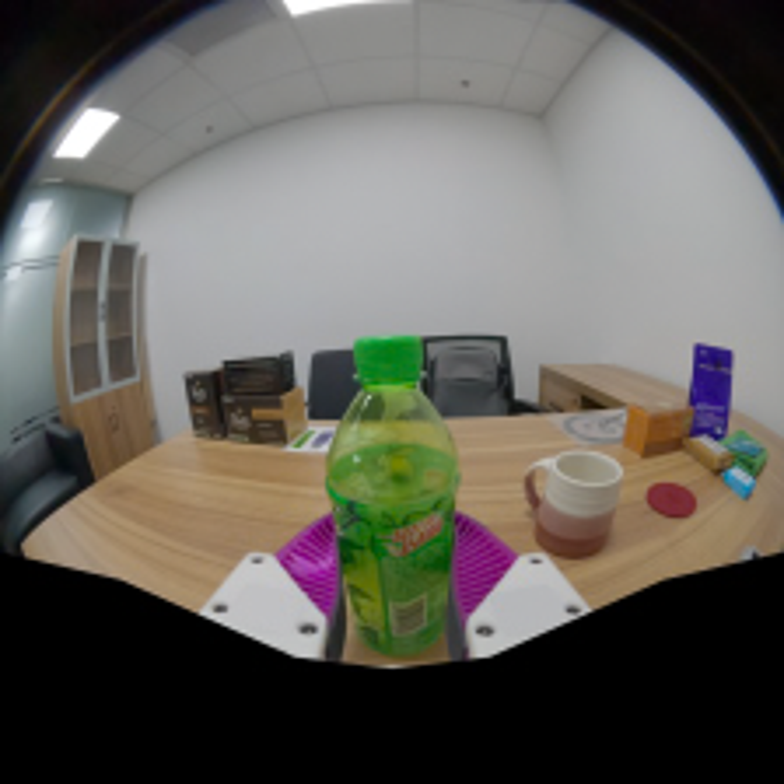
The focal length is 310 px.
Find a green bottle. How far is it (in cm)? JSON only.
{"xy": [393, 477], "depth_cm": 9.6}
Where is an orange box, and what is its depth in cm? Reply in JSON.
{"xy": [645, 435], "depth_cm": 35.9}
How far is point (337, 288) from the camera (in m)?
1.616
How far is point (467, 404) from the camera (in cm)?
117.4
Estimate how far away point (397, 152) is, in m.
1.412
